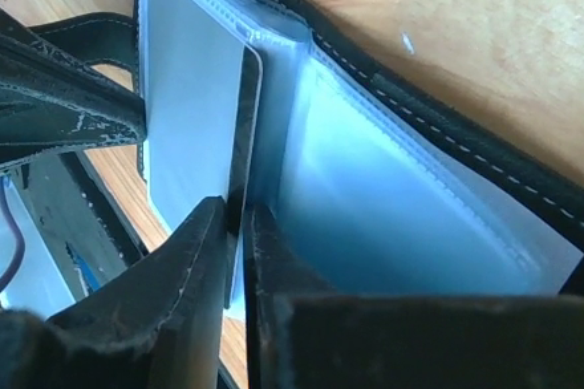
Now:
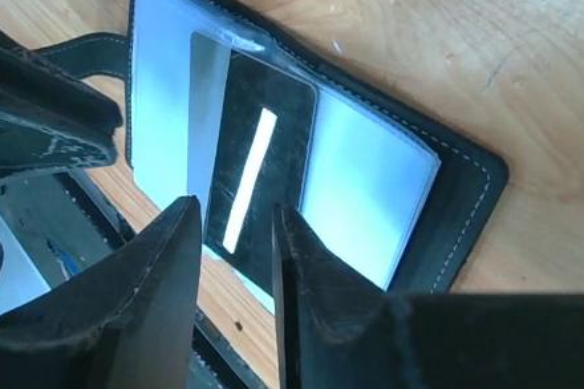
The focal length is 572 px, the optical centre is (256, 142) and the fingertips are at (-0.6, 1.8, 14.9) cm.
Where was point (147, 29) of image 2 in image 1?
[151, 11]
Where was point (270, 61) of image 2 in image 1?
[301, 63]
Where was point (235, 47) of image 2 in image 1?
[252, 41]
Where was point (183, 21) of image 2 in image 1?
[193, 1]
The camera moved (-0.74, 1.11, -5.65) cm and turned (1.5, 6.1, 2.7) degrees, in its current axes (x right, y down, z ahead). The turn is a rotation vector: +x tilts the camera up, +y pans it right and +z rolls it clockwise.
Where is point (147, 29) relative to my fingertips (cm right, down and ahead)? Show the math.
Same point in image 1: (151, 11)
Lens distortion: small
Without the rotation = (151, 11) rotated by (-1.5, -6.1, -2.7) degrees = (81, 30)
Shift in x = 81 - 147 = -66 px
Pixels from centre = 81 - 256 = -175 px
Depth = (focal length * move right - pixels from centre * move ahead) / shift = (572 * (-0.74) - (-175) * (-5.65)) / (-66) = (-423.28 - 988.75) / (-66) = -1412.03 / (-66) = 21.4 cm
Right of the camera = (x - centre x) * depth / focal length = (147 - 256) * 21.4 / 572 = -4.1 cm
Down from the camera = (y - centre y) * depth / focal length = (29 - 142) * 21.4 / 572 = -4.2 cm
Offset = (right, down, depth) - fingertips = (-4.1, -4.2, 21.4) - (-0.6, 1.8, 14.9) = (-3.5, -6.0, 6.5) cm
Between the fingers? no
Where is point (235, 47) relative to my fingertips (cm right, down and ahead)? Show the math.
Same point in image 1: (252, 41)
Lens distortion: small
Without the rotation = (252, 41) rotated by (-1.5, -6.1, -2.7) degrees = (187, 57)
Shift in x = 187 - 235 = -48 px
Pixels from centre = 187 - 256 = -69 px
Depth = (focal length * move right - pixels from centre * move ahead) / shift = (572 * (-0.74) - (-69) * (-5.65)) / (-48) = (-423.28 - 389.85) / (-48) = -813.13 / (-48) = 16.9 cm
Right of the camera = (x - centre x) * depth / focal length = (235 - 256) * 16.9 / 572 = -0.6 cm
Down from the camera = (y - centre y) * depth / focal length = (47 - 142) * 16.9 / 572 = -2.8 cm
Offset = (right, down, depth) - fingertips = (-0.6, -2.8, 16.9) - (-0.6, 1.8, 14.9) = (0.0, -4.6, 2.0) cm
Between the fingers? no
